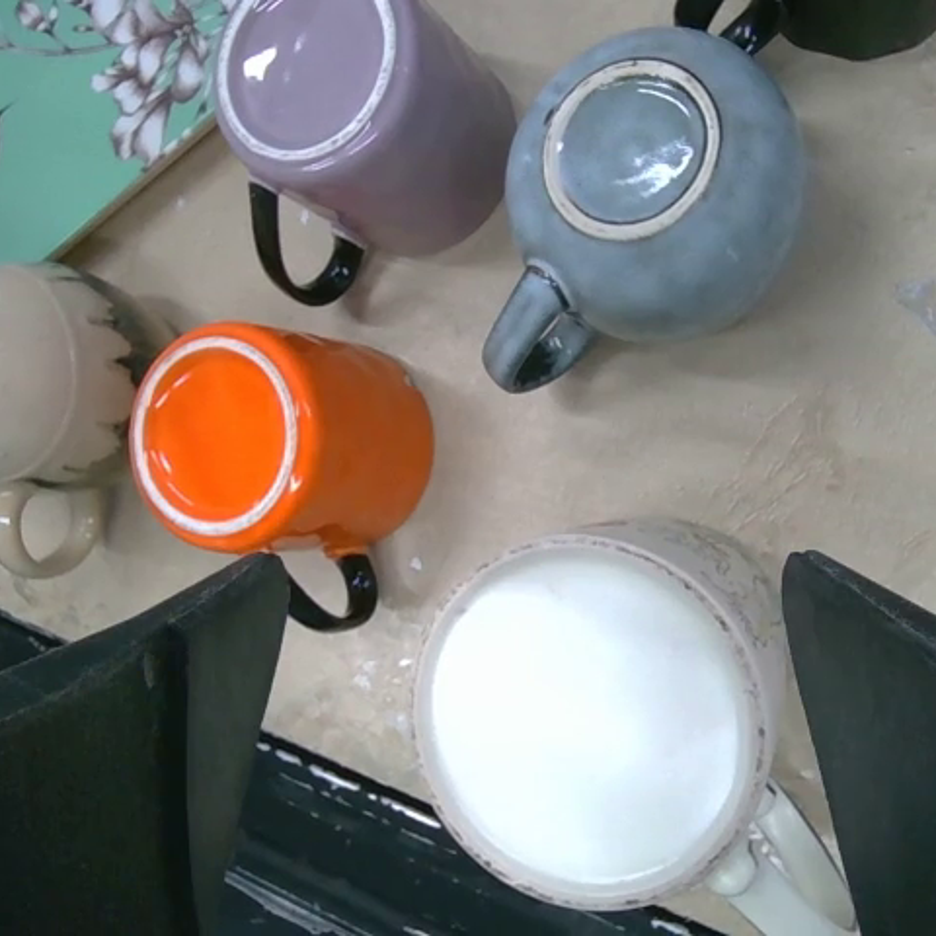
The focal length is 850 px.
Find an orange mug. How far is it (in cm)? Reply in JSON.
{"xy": [281, 428], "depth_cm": 28.5}
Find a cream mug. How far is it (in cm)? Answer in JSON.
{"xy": [30, 346], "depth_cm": 32.8}
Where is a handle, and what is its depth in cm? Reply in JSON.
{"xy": [523, 336], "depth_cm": 27.9}
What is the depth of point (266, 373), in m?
0.288
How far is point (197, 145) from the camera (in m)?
0.402
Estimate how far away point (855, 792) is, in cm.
11.6
